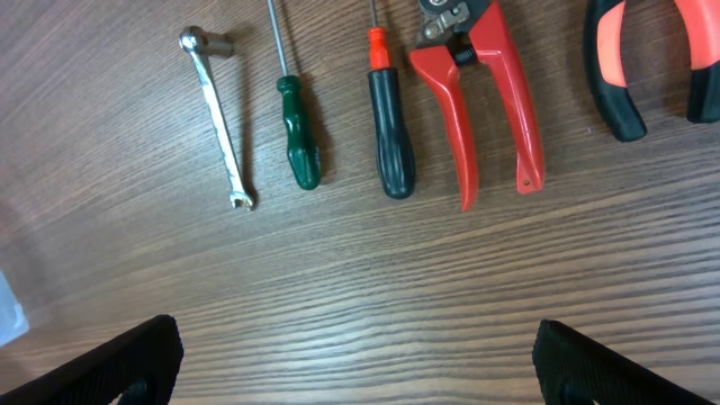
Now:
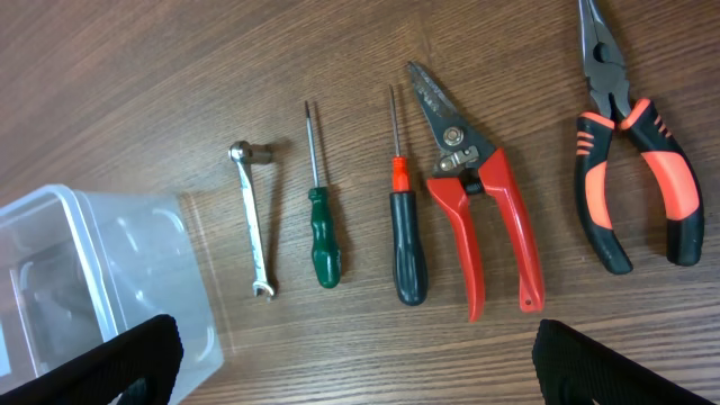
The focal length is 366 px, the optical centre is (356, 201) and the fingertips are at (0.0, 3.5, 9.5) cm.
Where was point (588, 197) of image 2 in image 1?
[600, 50]
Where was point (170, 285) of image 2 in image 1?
[144, 207]
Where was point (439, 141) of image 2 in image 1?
[422, 2]
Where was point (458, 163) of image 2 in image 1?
[445, 27]
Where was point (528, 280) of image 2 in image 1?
[526, 158]
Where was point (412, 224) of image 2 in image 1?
[395, 107]
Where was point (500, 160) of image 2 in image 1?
[495, 16]
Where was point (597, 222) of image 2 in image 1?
[609, 80]
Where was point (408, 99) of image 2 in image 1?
out of view
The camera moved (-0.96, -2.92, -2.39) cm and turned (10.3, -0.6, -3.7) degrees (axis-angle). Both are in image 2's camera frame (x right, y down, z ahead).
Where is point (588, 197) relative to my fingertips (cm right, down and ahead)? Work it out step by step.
Match in image 1: (600, 50)
Lens distortion: small
Corrected for the turn = (600, 50) rotated by (-10.3, 0.6, 3.7) degrees = (600, 137)
Shift in y = 137 - 197 = -60 px
Pixels from centre = 137 - 201 = -64 px
Depth = (focal length · move down - pixels from centre · move ahead) / shift = (366 · (-2.92) - (-64) · (-2.39)) / (-60) = (-1068.72 - 152.96) / (-60) = -1221.68 / (-60) = 20.4 cm
Right of the camera = (x - centre x) · depth / focal length = (588 - 356) · 20.4 / 366 = 12.9 cm
Down from the camera = (y - centre y) · depth / focal length = (197 - 201) · 20.4 / 366 = -0.2 cm
Offset = (right, down, depth) - fingertips = (12.9, -0.2, 20.4) - (0.0, 3.5, 9.5) = (12.9, -3.7, 10.9) cm
Between the fingers? no
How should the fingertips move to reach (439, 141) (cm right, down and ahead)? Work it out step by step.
Match in image 1: (422, 2)
Lens distortion: small
Corrected for the turn = (422, 2) rotated by (-10.3, 0.6, 3.7) degrees = (431, 84)
Shift in y = 84 - 141 = -57 px
Pixels from centre = 84 - 201 = -117 px
Depth = (focal length · move down - pixels from centre · move ahead) / shift = (366 · (-2.92) - (-117) · (-2.39)) / (-57) = (-1068.72 - 279.63) / (-57) = -1348.35 / (-57) = 23.7 cm
Right of the camera = (x - centre x) · depth / focal length = (439 - 356) · 23.7 / 366 = 5.4 cm
Down from the camera = (y - centre y) · depth / focal length = (141 - 201) · 23.7 / 366 = -3.9 cm
Offset = (right, down, depth) - fingertips = (5.4, -3.9, 23.7) - (0.0, 3.5, 9.5) = (5.4, -7.4, 14.2) cm
Between the fingers? no
